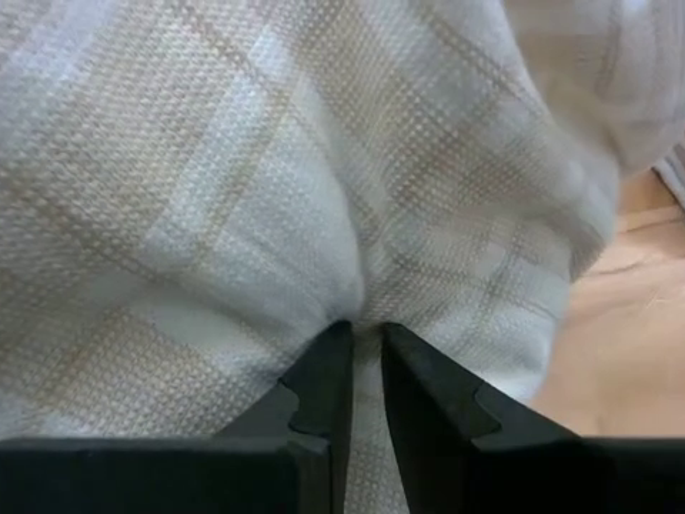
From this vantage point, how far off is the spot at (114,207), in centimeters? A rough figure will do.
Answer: 9 centimeters
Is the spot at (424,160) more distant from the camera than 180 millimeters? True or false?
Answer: False
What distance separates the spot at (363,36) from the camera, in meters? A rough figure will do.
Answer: 0.11 meters
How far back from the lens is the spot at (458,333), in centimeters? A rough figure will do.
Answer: 13 centimeters
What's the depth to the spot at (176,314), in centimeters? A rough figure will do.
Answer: 10 centimeters
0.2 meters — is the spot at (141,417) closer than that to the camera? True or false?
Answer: True
